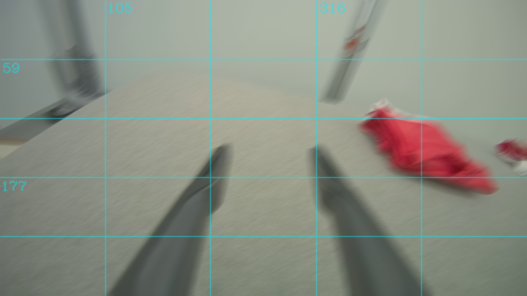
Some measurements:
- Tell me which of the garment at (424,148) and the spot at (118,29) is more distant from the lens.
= spot at (118,29)
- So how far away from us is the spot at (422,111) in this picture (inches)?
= 31.6
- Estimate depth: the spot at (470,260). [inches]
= 8.2
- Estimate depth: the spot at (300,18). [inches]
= 26.0
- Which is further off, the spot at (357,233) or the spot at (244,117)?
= spot at (244,117)
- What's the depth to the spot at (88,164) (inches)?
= 8.4
